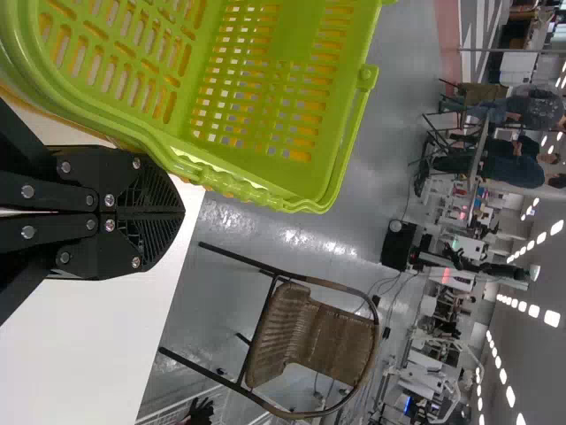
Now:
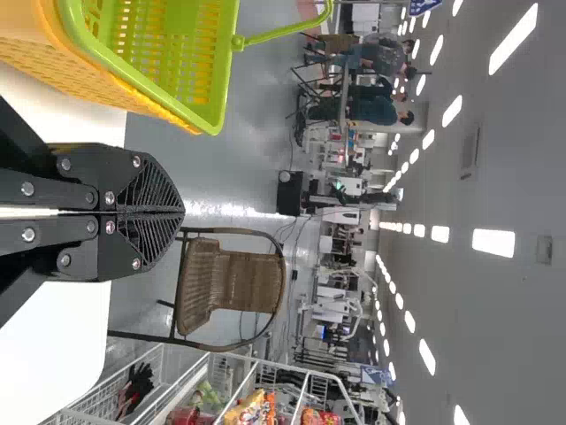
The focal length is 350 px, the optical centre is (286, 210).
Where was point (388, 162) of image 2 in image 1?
[519, 228]
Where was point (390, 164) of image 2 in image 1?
[521, 230]
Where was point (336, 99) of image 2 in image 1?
[469, 152]
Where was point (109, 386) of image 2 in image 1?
[168, 415]
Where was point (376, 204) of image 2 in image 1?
[500, 277]
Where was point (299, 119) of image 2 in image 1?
[422, 168]
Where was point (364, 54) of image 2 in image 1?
[511, 107]
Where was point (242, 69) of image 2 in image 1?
[370, 111]
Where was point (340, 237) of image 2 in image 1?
[445, 301]
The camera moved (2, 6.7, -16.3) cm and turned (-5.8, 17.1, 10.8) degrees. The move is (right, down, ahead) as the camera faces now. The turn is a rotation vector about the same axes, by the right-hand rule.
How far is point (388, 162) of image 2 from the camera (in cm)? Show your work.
In image 1: (519, 228)
Lens distortion: small
Corrected for the turn = (519, 228) rotated by (5.8, -17.1, -10.8) degrees = (388, 163)
Parallax in y = 163 - 162 = 1 px, too small to triangulate
Depth ≈ 939.8 cm
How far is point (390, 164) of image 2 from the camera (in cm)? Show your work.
In image 1: (521, 230)
Lens distortion: small
Corrected for the turn = (521, 230) rotated by (5.8, -17.1, -10.8) degrees = (389, 165)
Parallax in x = 389 - 390 = -1 px, too small to triangulate
Depth ≈ 938.4 cm
